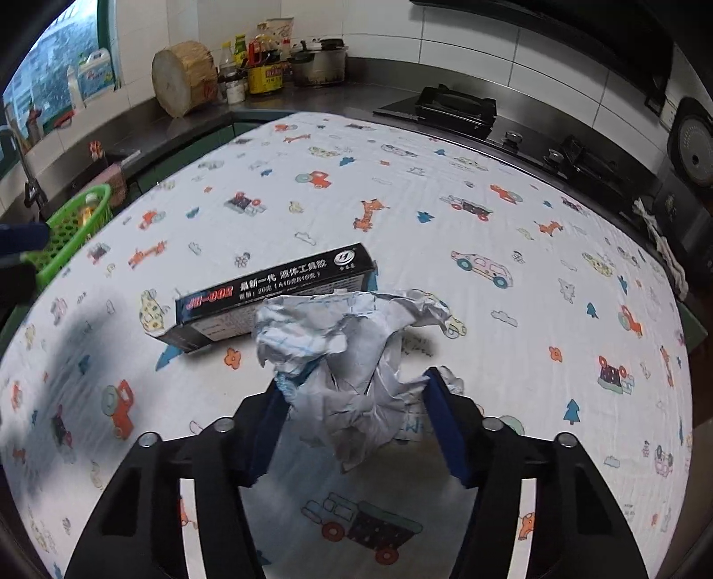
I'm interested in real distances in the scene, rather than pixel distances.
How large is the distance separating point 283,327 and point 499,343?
13.9 cm

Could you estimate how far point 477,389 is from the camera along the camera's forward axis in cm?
14.5

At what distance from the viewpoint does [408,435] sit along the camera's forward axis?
13.1 cm

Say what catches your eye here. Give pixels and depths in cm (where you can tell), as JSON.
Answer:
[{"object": "patterned tablecloth", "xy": [446, 232], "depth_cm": 22.9}, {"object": "crumpled white paper ball", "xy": [352, 356], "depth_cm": 10.3}, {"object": "long black box", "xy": [272, 294]}]

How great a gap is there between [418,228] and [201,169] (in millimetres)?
316

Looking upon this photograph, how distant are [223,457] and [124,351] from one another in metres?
0.164

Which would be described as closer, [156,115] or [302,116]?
[302,116]

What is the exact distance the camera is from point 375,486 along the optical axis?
11.5 centimetres

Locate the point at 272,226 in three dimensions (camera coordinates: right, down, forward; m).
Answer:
(-0.073, -0.067, 0.228)

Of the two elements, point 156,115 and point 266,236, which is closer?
point 266,236

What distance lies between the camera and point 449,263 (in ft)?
0.673

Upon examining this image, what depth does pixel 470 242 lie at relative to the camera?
8.76 inches

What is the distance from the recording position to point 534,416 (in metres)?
0.133

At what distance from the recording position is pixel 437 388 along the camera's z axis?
0.326 feet

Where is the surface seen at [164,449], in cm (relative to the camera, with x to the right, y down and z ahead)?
(-6.0, 4.6, 6.1)

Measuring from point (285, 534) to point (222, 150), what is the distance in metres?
0.480

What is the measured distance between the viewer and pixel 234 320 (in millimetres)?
137

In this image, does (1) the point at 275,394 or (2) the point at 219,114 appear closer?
(1) the point at 275,394
